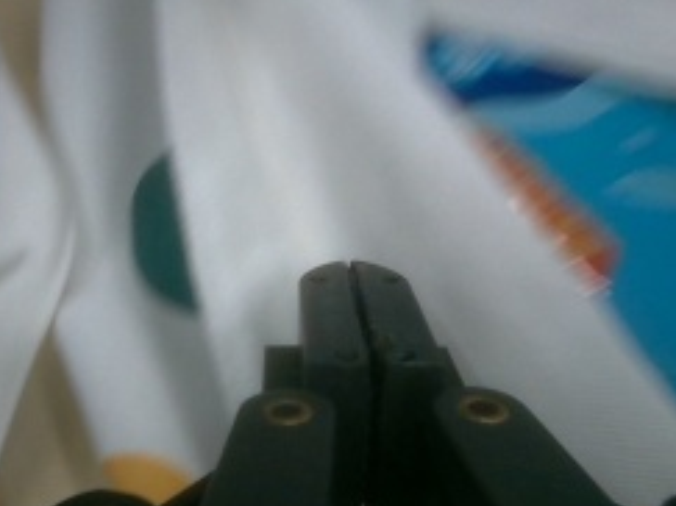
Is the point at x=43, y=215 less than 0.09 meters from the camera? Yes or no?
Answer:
No.
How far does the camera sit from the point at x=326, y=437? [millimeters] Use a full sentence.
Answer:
The distance between the lens and the point at x=326, y=437 is 66 millimeters.
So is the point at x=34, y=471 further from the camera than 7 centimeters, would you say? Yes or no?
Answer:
Yes.
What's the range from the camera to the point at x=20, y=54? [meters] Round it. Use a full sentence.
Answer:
The depth of the point at x=20, y=54 is 0.21 meters.
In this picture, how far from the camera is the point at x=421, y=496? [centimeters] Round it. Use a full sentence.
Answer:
In this image, the depth of the point at x=421, y=496 is roughly 8 centimeters.
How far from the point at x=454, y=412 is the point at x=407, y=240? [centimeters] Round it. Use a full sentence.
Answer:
The point at x=454, y=412 lies at a distance from the point at x=407, y=240 of about 10 centimeters.
